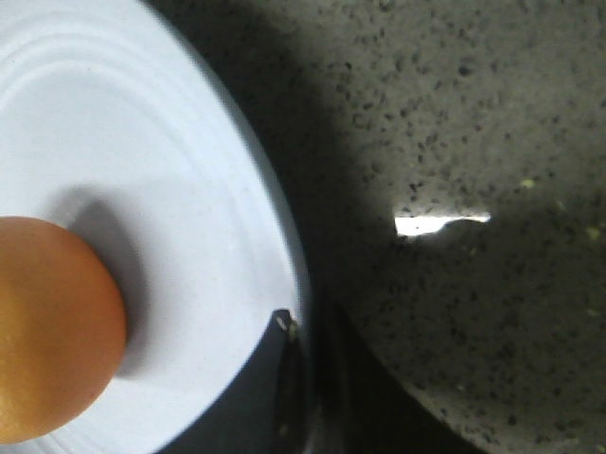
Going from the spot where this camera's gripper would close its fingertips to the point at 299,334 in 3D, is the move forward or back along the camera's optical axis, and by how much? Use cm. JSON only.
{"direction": "back", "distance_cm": 1.7}

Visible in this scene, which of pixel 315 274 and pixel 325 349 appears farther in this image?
pixel 315 274

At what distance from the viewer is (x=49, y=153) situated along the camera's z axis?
0.605 feet

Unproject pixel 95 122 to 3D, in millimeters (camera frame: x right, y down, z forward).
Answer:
(-74, -34, 169)

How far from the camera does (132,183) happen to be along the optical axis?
6.49 inches

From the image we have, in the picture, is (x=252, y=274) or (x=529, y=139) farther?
(x=252, y=274)

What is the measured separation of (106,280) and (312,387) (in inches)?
3.77

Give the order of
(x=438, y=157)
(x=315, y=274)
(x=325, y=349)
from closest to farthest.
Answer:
(x=325, y=349), (x=438, y=157), (x=315, y=274)

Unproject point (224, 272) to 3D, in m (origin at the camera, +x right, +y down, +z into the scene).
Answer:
(-0.024, 0.018, 0.149)

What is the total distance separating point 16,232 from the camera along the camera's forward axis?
0.149 meters

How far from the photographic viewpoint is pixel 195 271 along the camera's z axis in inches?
6.16

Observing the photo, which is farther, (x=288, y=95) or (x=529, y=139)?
(x=288, y=95)

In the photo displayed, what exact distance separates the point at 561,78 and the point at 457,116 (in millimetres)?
23

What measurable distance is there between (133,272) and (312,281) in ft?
0.239

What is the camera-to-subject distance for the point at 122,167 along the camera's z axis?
166 millimetres

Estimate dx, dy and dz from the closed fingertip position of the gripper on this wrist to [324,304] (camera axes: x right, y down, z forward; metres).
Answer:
(0.004, -0.006, 0.023)

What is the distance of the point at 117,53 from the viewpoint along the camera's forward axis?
0.150 metres

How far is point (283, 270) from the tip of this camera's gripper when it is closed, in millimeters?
22

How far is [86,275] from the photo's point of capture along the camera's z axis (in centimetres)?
15.7

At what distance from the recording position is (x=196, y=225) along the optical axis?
15.3 centimetres

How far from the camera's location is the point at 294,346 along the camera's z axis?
9.3 cm

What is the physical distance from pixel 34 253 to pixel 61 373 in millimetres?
37

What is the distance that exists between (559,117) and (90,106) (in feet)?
0.484

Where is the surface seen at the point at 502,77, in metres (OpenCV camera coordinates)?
(0.046, -0.032, 0.107)

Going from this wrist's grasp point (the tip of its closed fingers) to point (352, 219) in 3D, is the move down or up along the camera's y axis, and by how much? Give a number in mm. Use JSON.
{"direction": "up", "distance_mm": 31}

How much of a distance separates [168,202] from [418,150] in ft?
0.279

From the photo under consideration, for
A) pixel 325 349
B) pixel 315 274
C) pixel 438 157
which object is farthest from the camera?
pixel 315 274
